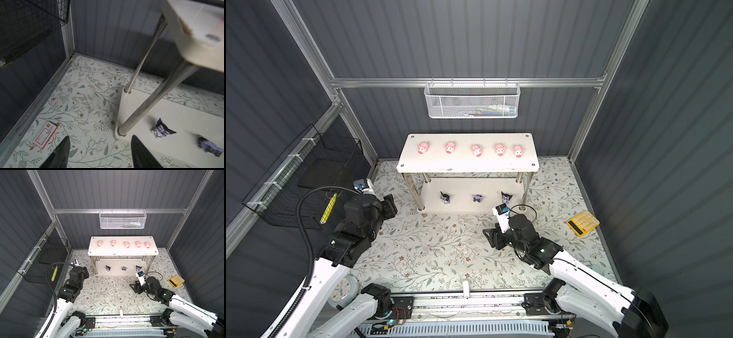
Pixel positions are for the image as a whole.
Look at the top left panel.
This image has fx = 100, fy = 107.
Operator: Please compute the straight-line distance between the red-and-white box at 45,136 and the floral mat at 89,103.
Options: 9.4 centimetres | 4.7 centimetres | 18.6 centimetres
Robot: 18.6 centimetres
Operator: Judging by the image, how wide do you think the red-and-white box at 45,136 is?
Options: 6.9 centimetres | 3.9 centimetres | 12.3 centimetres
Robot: 3.9 centimetres
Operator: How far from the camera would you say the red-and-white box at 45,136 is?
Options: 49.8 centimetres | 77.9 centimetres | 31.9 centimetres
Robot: 31.9 centimetres
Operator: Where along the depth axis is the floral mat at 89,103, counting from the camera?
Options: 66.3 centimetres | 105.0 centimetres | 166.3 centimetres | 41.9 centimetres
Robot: 41.9 centimetres
